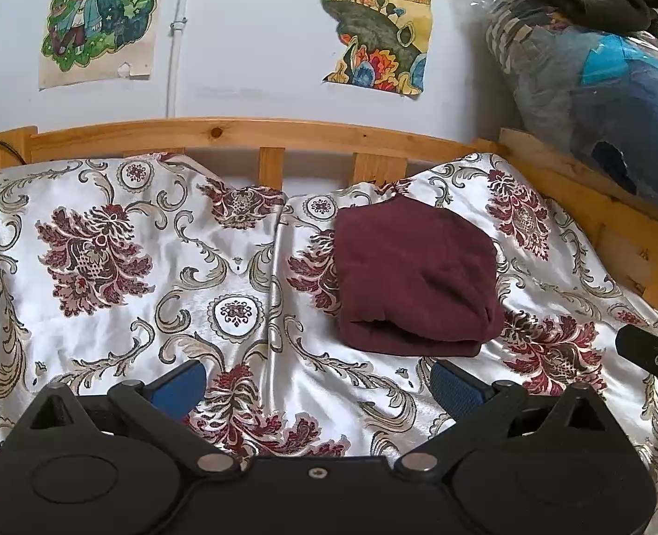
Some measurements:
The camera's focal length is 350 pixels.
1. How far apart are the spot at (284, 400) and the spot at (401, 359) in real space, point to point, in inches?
5.5
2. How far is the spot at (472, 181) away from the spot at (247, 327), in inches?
19.5
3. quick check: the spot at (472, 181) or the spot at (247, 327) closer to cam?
spot at (247, 327)
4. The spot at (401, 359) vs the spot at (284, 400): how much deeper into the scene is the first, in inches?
2.7
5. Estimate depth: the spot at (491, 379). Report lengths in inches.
13.3
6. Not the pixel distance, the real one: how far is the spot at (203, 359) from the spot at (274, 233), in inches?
10.1
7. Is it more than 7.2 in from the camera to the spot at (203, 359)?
yes
